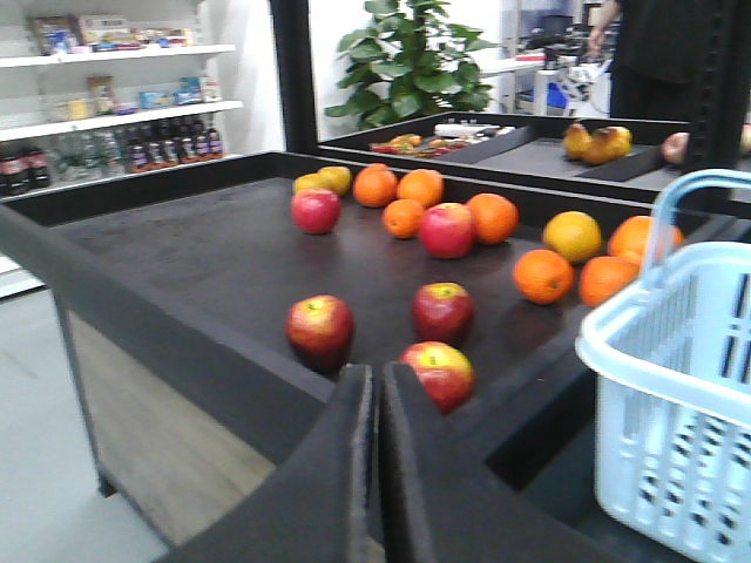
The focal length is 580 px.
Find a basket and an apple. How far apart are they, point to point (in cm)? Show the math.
Basket: at (665, 345), depth ≈ 52.2 cm
Apple: at (319, 327), depth ≈ 62.5 cm
Gap in the image plane ≈ 31.9 cm
Depth gap = 62.5 - 52.2 = 10.3 cm
Straight-line distance = √(gap in the image plane² + depth gap²) = √(31.9² + 10.3²) = 33.5 cm
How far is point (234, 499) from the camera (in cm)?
86.4
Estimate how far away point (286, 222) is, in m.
1.226
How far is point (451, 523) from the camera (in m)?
0.066
